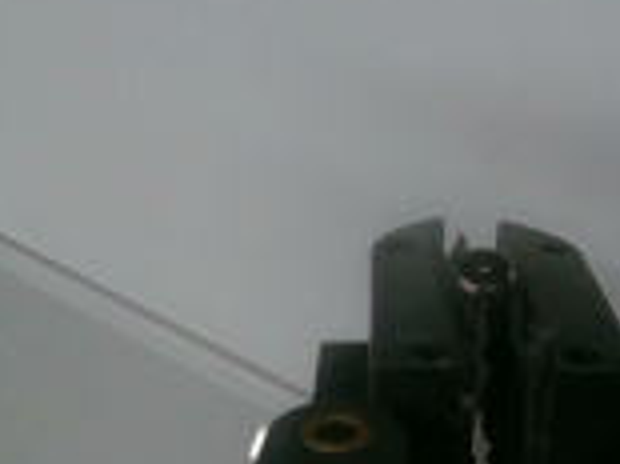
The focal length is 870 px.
What is the distance between the camera and the dark-headed post seen at (482,270), in centimeters? A rough figure will do. Spell it out. -> ten centimetres
What's the straight distance from the surface at (418,390) over to the dark-headed post seen at (482,270), in centimeters? A rough figure will do. Spell it out. -> two centimetres
Which one is closer to the lens, the surface at (514,370) or the surface at (194,390), in this image? -> the surface at (514,370)
Can you tell how far the surface at (418,390) is from the camera, in centimeters? A rough figure will do. Spell it out. -> eight centimetres
Camera-to-surface at (230,166) range, in centimeters? A rough figure will do. Spell it out. -> nineteen centimetres
Along the viewing direction, how far away is the surface at (498,282), in centimeters? A rough figure will do. Spell it out. -> nine centimetres
Range to the surface at (270,446), in centimeters? A rough figure will do. Spell it out. -> seven centimetres
